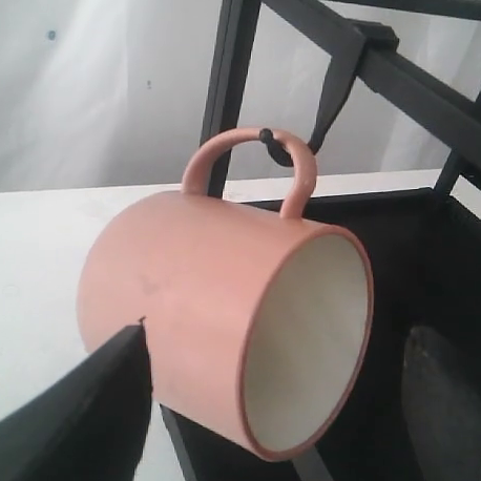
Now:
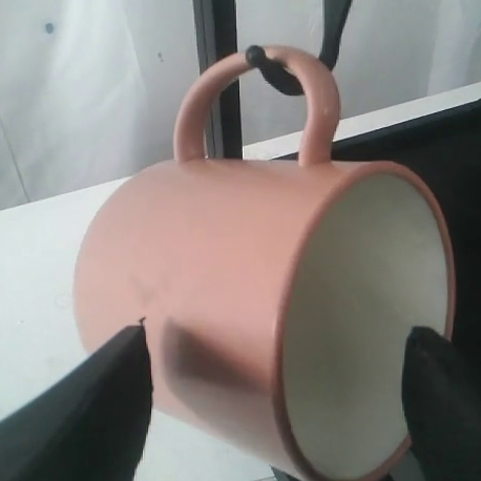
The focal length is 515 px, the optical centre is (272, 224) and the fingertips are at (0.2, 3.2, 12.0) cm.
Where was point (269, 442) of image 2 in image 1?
[227, 416]
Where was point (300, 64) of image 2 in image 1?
[294, 146]
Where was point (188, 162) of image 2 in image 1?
[191, 196]
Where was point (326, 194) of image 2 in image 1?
[295, 242]
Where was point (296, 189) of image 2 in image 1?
[275, 234]
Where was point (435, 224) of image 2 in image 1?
[365, 278]
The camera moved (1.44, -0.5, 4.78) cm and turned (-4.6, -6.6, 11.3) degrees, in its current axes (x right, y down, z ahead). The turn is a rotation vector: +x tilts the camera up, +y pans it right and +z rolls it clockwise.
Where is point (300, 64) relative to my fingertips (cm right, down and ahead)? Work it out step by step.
Same point in image 1: (294, 146)
Lens distortion: small
Corrected for the turn = (294, 146) rotated by (4.6, 6.6, -11.3) degrees = (334, 93)
Parallax in x = 334 - 300 = 34 px
Pixels from centre = 334 - 272 = 62 px
Depth = (focal length * move right - pixels from centre * move ahead) / parallax = (515 * 1.44 - 62 * 4.78) / 34 = (741.6 - 296.36) / 34 = 445.24 / 34 = 13.1 cm
Right of the camera = (x - centre x) * depth / focal length = (300 - 272) * 13.1 / 515 = 0.7 cm
Down from the camera = (y - centre y) * depth / focal length = (64 - 224) * 13.1 / 515 = -4.1 cm
Offset = (right, down, depth) - fingertips = (0.7, -4.1, 13.1) - (0.2, 3.2, 12.0) = (0.5, -7.3, 1.1) cm
Between the fingers? no
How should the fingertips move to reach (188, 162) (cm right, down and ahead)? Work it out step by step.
Same point in image 1: (191, 196)
Lens distortion: small
Corrected for the turn = (191, 196) rotated by (4.6, 6.6, -11.3) degrees = (242, 166)
Parallax in x = 242 - 188 = 54 px
Pixels from centre = 242 - 272 = -30 px
Depth = (focal length * move right - pixels from centre * move ahead) / parallax = (515 * 1.44 - (-30) * 4.78) / 54 = (741.6 - (-143.4)) / 54 = 885 / 54 = 16.4 cm
Right of the camera = (x - centre x) * depth / focal length = (188 - 272) * 16.4 / 515 = -2.7 cm
Down from the camera = (y - centre y) * depth / focal length = (162 - 224) * 16.4 / 515 = -2.0 cm
Offset = (right, down, depth) - fingertips = (-2.7, -2.0, 16.4) - (0.2, 3.2, 12.0) = (-2.9, -5.2, 4.4) cm
Between the fingers? no
